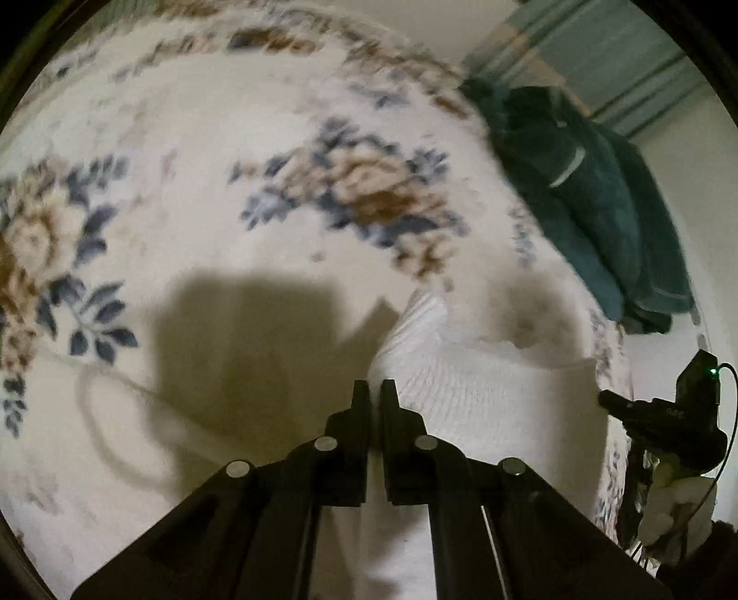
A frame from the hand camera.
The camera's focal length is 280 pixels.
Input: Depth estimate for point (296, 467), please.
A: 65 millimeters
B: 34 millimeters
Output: A
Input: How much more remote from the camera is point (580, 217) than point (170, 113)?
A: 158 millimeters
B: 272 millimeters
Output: B
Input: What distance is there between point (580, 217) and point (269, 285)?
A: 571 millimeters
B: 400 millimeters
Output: A
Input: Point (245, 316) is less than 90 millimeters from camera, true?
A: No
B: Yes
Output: A
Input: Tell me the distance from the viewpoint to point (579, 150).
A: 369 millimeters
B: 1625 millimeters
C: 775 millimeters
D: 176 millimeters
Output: A
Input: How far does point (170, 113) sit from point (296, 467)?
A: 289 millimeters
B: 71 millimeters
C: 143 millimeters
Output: A
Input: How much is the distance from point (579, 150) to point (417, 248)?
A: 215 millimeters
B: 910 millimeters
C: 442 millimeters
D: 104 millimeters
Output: C
